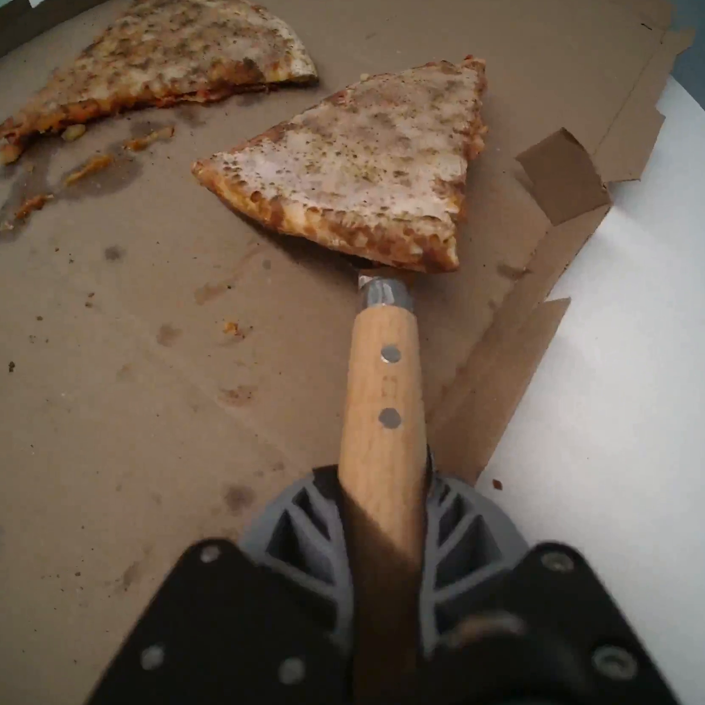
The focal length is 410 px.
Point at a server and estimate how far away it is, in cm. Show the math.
Location: (382, 396)
Edge pixels: (341, 487), (427, 488)
Apparent size = √((427 − 341)² + (488 − 487)²) = 86 px
True size ≈ 2.1 cm
Depth = focal length × true size / apparent size = 410 × 2.1 / 86 = 10.0 cm
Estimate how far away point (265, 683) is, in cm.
5.1
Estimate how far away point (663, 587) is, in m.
0.167
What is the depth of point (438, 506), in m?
0.092
